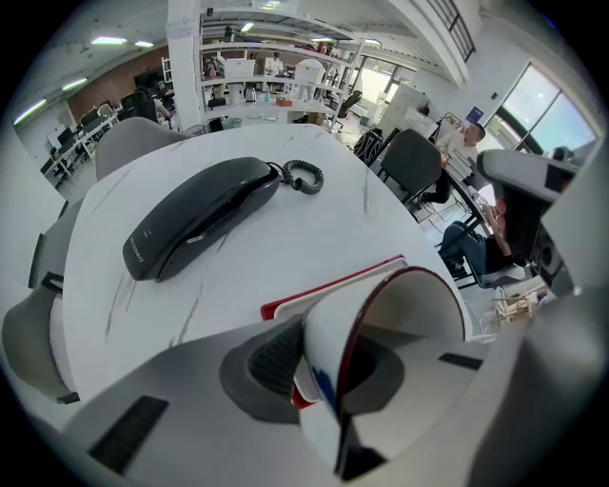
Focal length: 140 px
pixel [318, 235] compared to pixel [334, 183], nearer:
pixel [318, 235]
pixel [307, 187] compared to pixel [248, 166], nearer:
pixel [248, 166]
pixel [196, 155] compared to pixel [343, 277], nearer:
pixel [343, 277]
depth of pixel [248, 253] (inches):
6.4
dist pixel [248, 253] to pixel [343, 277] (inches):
4.7
